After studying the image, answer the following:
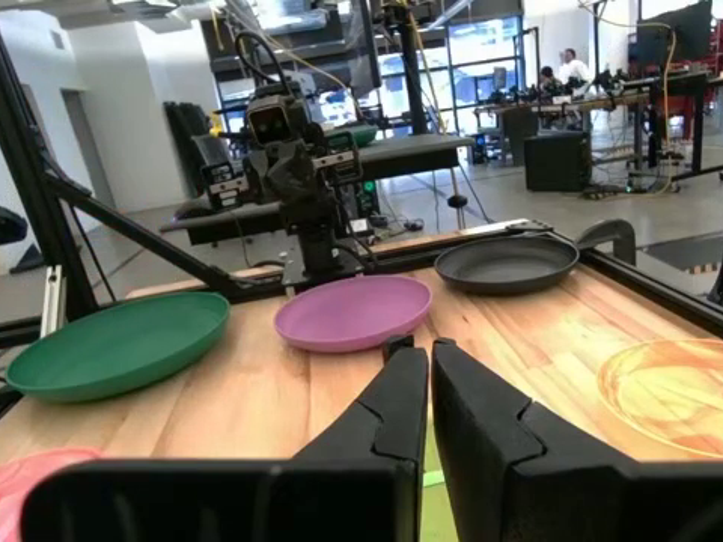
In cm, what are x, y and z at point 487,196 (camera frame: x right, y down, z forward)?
(129.0, -75.9, 492.9)

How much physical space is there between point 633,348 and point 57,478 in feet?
1.62

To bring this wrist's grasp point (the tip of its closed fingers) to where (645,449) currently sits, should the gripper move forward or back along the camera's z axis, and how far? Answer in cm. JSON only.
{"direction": "forward", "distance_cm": 21.8}

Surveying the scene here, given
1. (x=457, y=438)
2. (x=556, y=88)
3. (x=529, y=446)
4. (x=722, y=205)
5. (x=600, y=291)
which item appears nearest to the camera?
(x=529, y=446)

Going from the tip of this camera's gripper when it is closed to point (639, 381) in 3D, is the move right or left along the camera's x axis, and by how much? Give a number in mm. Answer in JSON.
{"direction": "right", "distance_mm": 219}

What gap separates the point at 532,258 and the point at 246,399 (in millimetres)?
444

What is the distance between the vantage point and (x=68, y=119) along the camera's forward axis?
5.50m

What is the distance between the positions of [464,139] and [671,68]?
3934 millimetres

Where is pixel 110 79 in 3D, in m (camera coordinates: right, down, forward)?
(-2.797, -2.149, 5.604)

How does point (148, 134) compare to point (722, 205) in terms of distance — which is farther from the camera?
point (148, 134)

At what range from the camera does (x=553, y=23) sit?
5.00m

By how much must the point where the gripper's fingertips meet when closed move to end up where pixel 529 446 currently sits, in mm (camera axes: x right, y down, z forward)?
(5, 3, -48)

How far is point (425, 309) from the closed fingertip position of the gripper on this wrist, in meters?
0.45

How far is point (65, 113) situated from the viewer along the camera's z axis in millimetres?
5454

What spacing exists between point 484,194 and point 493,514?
513.3 centimetres

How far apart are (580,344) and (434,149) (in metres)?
0.81

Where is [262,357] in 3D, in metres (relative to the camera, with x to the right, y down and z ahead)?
(-0.113, 0.100, 0.572)

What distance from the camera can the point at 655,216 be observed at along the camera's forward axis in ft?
11.88

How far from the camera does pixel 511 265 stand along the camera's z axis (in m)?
0.70

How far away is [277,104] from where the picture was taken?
56.3 cm

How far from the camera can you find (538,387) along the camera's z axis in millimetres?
418

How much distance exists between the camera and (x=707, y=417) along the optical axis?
342 millimetres

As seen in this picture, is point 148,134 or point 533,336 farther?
point 148,134

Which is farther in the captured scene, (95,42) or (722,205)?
(95,42)

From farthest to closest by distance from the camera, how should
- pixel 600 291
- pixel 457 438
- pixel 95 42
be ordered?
1. pixel 95 42
2. pixel 600 291
3. pixel 457 438

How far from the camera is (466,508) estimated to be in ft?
0.25

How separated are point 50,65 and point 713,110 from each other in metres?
7.11
